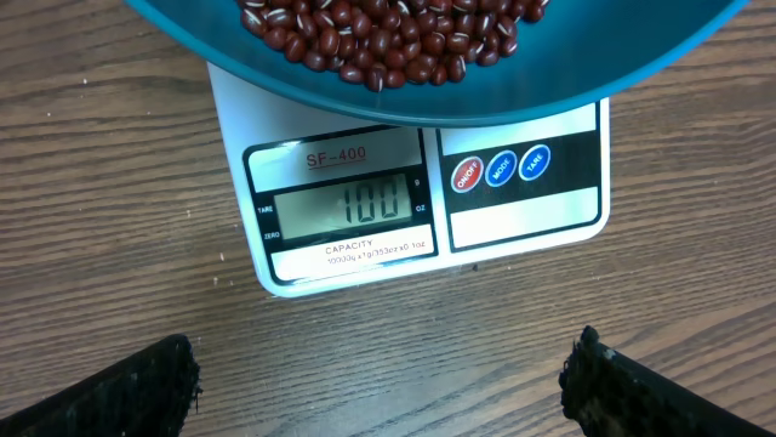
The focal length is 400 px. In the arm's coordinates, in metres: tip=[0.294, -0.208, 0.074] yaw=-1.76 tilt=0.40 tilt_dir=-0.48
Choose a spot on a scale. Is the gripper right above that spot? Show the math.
Scale: pixel (424, 211)
Going straight down, the gripper lands at: (367, 287)
Error right in the picture ≈ 0.022 m
Error up in the picture ≈ 0.032 m
Picture right, in the arm's axes = (cos(yaw), sin(yaw)) = (cos(-1.76), sin(-1.76)) = (-0.188, -0.982)
Picture up, in the arm's axes = (-sin(yaw), cos(yaw)) = (0.982, -0.188)
Move = error right × picture right + error up × picture up = 0.022 × (-0.188, -0.982) + 0.032 × (0.982, -0.188) = (0.027, -0.028) m
Target = tip + move = (0.294, -0.208) + (0.027, -0.028) = (0.321, -0.236) m
Length of the move = √(0.027² + (-0.028)²) = 0.039 m
Lined up (within 0.02 m)? 0.039 ≥ 0.02, so no
